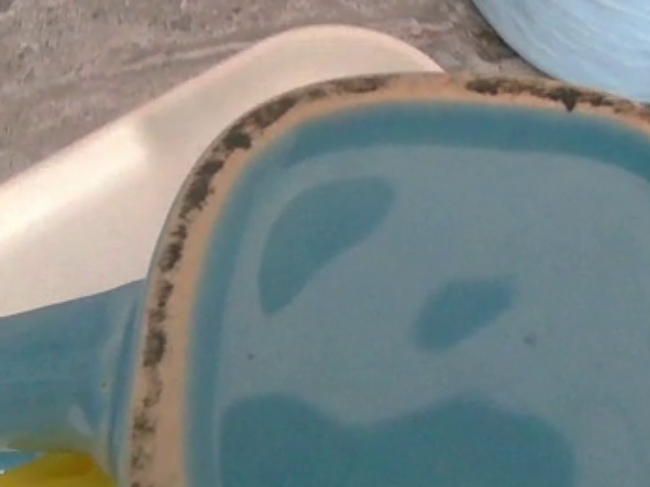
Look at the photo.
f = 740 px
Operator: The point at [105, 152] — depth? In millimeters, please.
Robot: 180
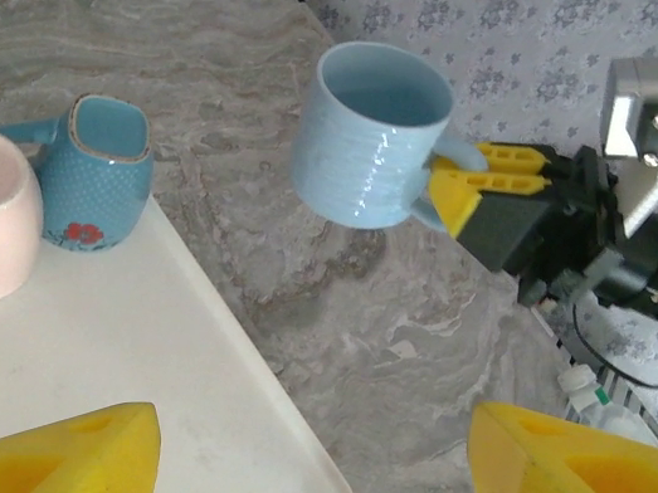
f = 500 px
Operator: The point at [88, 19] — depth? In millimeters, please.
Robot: 457
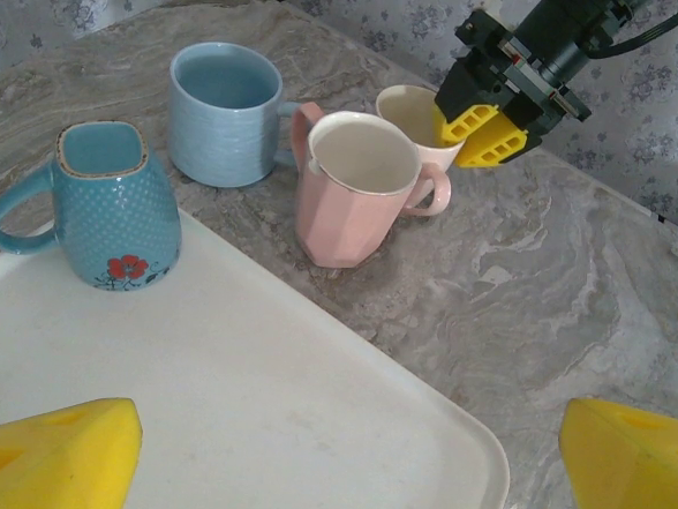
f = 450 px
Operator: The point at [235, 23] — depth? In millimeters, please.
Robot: 568
